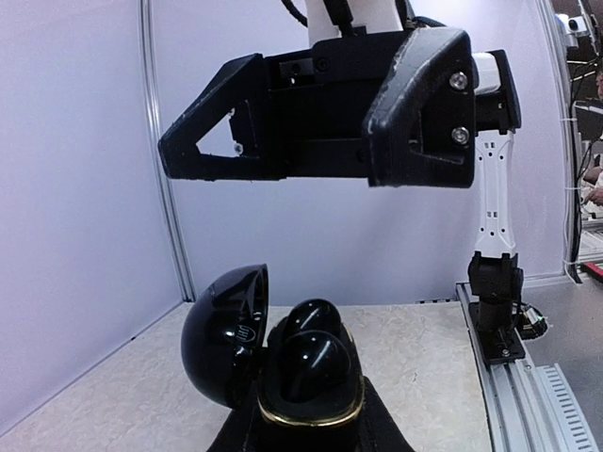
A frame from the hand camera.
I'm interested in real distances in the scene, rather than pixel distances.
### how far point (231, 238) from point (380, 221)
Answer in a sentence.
It's about 38.8 centimeters.

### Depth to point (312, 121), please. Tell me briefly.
Around 15.3 centimeters.

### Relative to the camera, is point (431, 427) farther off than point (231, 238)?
no

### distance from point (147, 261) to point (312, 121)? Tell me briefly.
approx 78.6 centimeters

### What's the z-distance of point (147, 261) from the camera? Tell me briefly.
Estimated at 80.7 centimeters.

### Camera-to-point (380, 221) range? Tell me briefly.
Estimated at 74.2 centimeters.

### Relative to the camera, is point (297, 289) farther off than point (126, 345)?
yes

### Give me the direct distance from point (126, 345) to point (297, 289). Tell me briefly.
approx 44.4 centimeters

